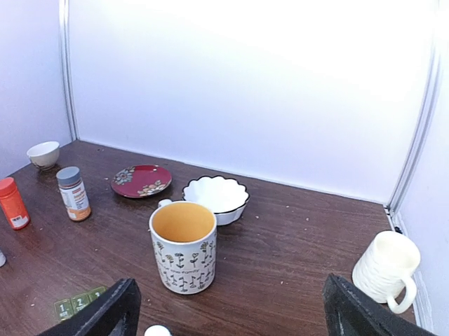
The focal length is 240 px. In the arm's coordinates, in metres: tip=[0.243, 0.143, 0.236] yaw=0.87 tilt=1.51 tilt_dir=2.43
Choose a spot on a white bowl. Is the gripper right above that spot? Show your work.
White bowl: pixel (222, 195)
Going straight down, the gripper lands: below the picture
Error right in the picture ≈ -0.006 m
Error up in the picture ≈ 0.387 m
Picture right, in the arm's axes = (cos(yaw), sin(yaw)) = (cos(0.87), sin(0.87)) = (0.645, 0.764)
Picture up, in the arm's axes = (-sin(yaw), cos(yaw)) = (-0.764, 0.645)
Move = error right × picture right + error up × picture up = -0.006 × (0.645, 0.764) + 0.387 × (-0.764, 0.645) = (-0.300, 0.245) m
New position = tip + move = (0.243, 0.143) + (-0.300, 0.245) = (-0.057, 0.388) m
Distance to move = √((-0.300)² + 0.245²) = 0.387 m
Lined up (within 0.02 m)? 0.387 ≥ 0.02, so no
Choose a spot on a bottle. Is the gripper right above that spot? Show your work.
Bottle: pixel (71, 182)
Going straight down, the gripper lands: below the picture
Error right in the picture ≈ -0.300 m
Error up in the picture ≈ 0.278 m
Picture right, in the arm's axes = (cos(yaw), sin(yaw)) = (cos(0.87), sin(0.87)) = (0.645, 0.764)
Picture up, in the arm's axes = (-sin(yaw), cos(yaw)) = (-0.764, 0.645)
Move = error right × picture right + error up × picture up = -0.300 × (0.645, 0.764) + 0.278 × (-0.764, 0.645) = (-0.406, -0.050) m
New position = tip + move = (0.243, 0.143) + (-0.406, -0.050) = (-0.163, 0.093) m
Distance to move = √((-0.406)² + (-0.050)²) = 0.409 m
Lined up (within 0.02 m)? 0.409 ≥ 0.02, so no
